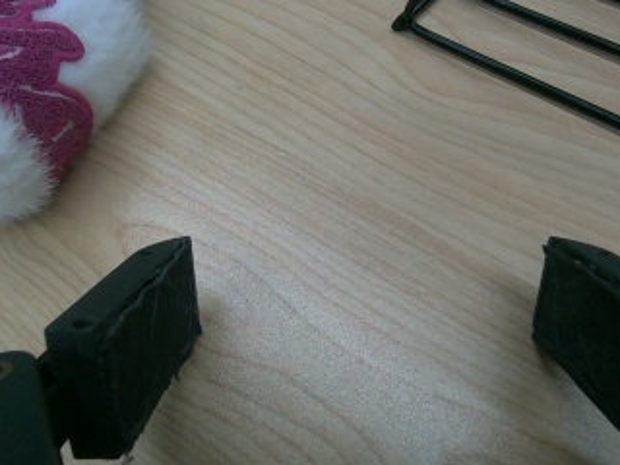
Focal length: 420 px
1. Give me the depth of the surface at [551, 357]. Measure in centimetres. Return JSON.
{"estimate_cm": 9.5}
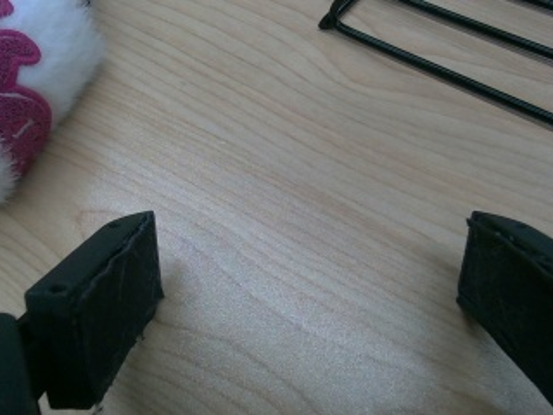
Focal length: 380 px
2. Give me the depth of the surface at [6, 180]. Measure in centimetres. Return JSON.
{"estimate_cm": 11.0}
